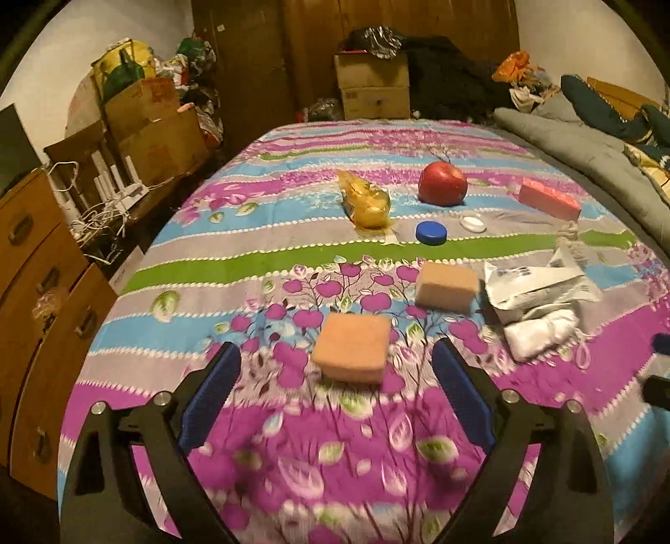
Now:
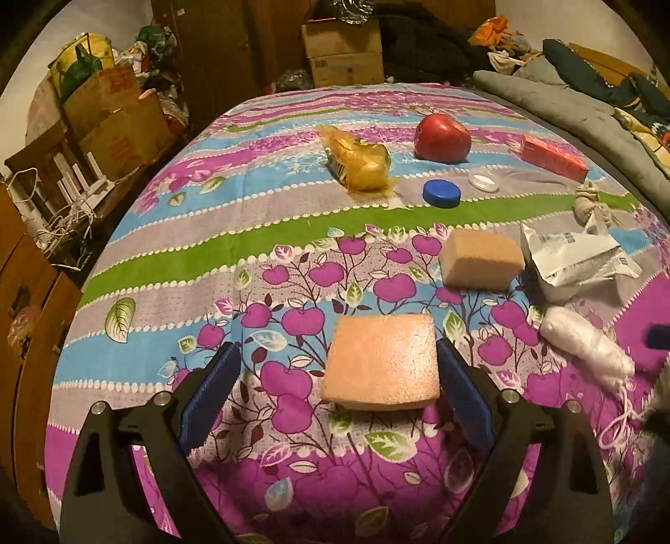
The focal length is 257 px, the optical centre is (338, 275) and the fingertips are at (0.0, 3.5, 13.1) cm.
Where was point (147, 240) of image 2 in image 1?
[190, 248]
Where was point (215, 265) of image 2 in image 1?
[247, 274]
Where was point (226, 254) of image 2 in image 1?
[257, 267]
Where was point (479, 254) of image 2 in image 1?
[440, 282]
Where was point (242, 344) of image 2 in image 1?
[263, 329]
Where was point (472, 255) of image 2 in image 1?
[433, 283]
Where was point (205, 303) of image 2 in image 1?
[238, 301]
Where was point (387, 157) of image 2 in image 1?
[389, 202]
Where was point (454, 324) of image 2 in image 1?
[415, 331]
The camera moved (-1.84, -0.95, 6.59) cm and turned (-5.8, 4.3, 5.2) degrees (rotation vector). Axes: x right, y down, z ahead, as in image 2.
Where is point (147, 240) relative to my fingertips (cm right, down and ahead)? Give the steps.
Same point in image 1: (190, 248)
Lens distortion: too large to triangulate
Estimated depth ≈ 23.1 cm
Right of the camera ≈ -21.6 cm
Down from the camera ≈ -4.0 cm
Offset = (right, down, depth) - fingertips = (-21.6, -4.0, 23.1) - (0.0, 3.5, 13.1) = (-21.6, -7.5, 10.0) cm
Would closing now pinch that exact spot? no
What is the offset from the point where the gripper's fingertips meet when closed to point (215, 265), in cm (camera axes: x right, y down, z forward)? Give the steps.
Same point in image 1: (247, 274)
Lens distortion: small
Without the rotation = (247, 274) rotated by (5.8, -4.3, -5.2) degrees = (223, 257)
Shift in x = 223 - 215 = 8 px, too small to triangulate
Estimated depth ≈ 19.3 cm
Right of the camera ≈ -10.0 cm
Down from the camera ≈ -0.8 cm
Offset = (right, down, depth) - fingertips = (-10.0, -0.8, 19.3) - (0.0, 3.5, 13.1) = (-10.0, -4.3, 6.2) cm
Would closing now pinch that exact spot? no
